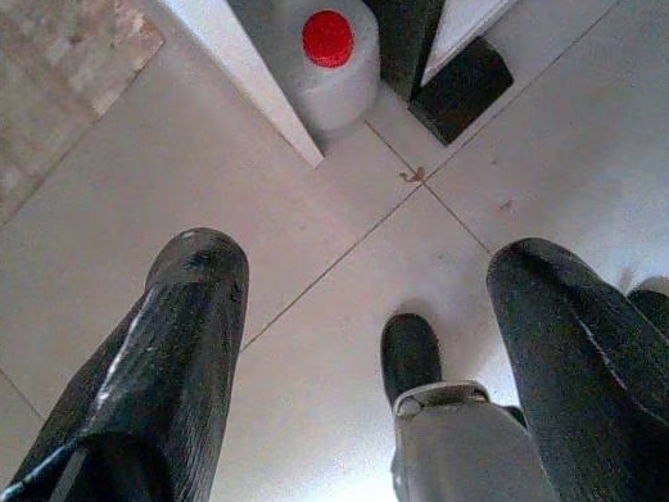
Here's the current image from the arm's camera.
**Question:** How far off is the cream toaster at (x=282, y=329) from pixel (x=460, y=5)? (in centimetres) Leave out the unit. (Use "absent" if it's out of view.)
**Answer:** absent

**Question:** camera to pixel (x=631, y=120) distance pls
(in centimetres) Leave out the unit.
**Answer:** 62.3

